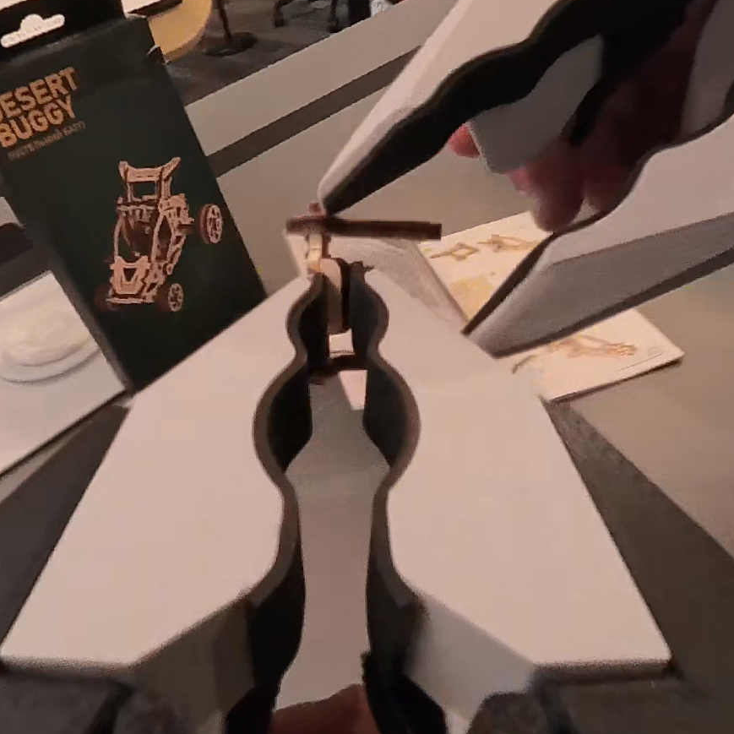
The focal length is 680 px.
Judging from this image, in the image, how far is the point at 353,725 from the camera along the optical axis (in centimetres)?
23.5

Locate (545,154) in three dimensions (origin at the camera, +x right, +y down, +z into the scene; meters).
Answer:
(0.048, -0.058, 0.185)

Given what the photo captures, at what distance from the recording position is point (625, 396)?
33.4cm

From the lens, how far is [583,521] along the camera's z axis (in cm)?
7.9

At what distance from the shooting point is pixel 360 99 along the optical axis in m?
0.67

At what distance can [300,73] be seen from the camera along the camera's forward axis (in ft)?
2.46

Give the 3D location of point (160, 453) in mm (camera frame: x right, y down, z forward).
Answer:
(-27, 11, 86)

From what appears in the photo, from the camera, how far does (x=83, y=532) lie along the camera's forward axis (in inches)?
2.97

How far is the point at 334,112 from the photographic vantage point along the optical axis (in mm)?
652

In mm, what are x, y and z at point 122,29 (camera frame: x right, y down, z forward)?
(-114, -159, 307)

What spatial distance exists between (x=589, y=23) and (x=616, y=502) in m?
0.11

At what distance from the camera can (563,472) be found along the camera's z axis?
3.37 inches

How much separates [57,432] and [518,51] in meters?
0.33

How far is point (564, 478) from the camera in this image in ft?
0.28
